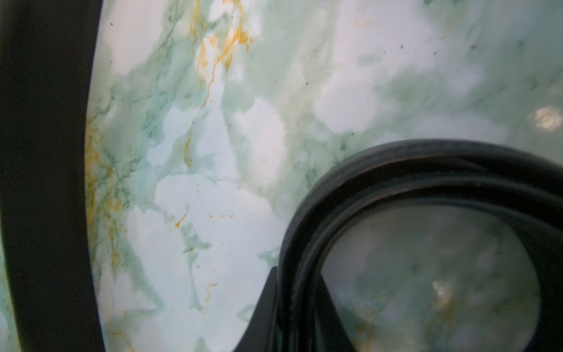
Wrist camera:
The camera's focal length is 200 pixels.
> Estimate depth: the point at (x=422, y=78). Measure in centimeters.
8 centimeters.
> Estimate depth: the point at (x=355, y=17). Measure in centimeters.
8 centimeters.
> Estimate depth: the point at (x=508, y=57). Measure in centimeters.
7 centimeters.
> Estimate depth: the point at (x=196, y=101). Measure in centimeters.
10 centimeters.
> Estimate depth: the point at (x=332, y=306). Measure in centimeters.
7 centimeters.
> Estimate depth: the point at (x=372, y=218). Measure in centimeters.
9 centimeters.
